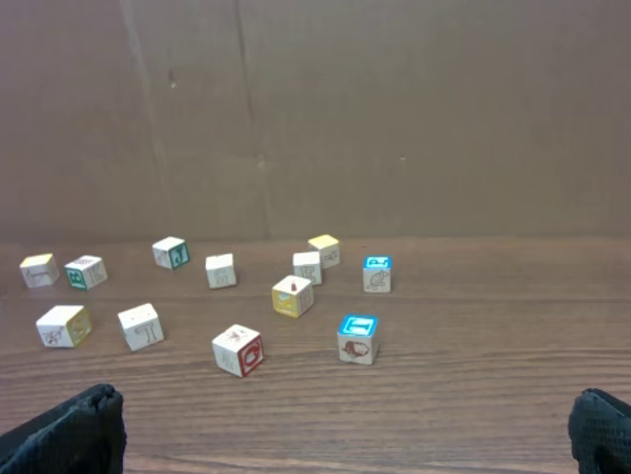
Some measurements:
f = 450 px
Question: If you reflected this image in a mirror held along its bottom edge, would the reflection show the bee cube at <62, 325> to the right or left of the green-faced cube at <170, 249>?
Answer: Left.

Question: Rotate this image 180 degrees: would the green-faced cube at <170, 249> then appear lower than the wooden cube at <238, 346>?
Answer: Yes.

Question: If pixel rows were numbered from the bottom of the photo upward, which of the bee cube at <62, 325> or the green-faced cube at <170, 249> would sit on a lower-numbered row?
Answer: The bee cube.

Question: Horizontally in the camera view, the space between the bee cube at <62, 325> and the green-faced cube at <170, 249> lies on which side of the bee cube at <62, 325>, left or right?
Answer: Right.

Question: Moving straight at a fixed speed, which of the wooden cube at <238, 346> or the green-faced cube at <170, 249> would take the camera fewer seconds to touch?
Answer: The wooden cube.

